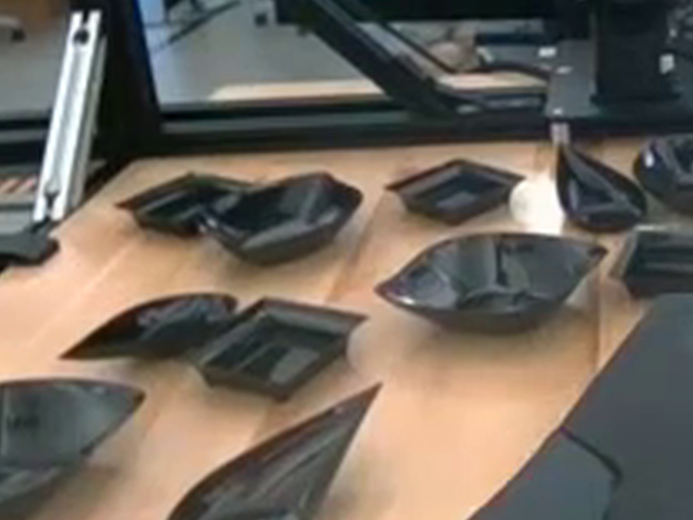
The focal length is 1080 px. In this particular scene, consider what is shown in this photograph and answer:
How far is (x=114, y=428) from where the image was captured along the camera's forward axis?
460mm

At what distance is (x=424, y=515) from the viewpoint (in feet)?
1.30

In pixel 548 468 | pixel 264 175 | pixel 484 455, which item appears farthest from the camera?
pixel 264 175

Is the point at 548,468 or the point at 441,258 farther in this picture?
the point at 441,258

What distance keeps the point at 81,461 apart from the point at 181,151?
0.39 m

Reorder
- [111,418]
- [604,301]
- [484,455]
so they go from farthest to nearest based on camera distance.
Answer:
[604,301], [111,418], [484,455]

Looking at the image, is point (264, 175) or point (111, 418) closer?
point (111, 418)

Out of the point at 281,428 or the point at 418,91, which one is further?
the point at 418,91

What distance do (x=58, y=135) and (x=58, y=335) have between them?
0.22m

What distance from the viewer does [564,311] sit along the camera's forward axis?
515 mm

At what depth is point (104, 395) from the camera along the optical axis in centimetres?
46.8

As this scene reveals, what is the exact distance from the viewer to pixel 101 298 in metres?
0.61

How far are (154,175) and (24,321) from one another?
0.686 ft

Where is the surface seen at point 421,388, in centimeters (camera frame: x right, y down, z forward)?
(3.4, 5.5, 47.8)

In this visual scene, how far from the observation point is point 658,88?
730 millimetres

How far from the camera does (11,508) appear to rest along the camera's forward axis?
449 mm

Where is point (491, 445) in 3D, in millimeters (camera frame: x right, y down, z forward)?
(58, 72, 430)

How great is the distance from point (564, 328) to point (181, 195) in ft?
0.98

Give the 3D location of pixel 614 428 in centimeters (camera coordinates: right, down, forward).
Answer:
(1.8, 1.2, 7.3)

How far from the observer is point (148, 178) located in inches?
30.82

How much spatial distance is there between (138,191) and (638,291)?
374 millimetres

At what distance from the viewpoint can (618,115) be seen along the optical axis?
722mm

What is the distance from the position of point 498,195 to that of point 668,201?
103mm
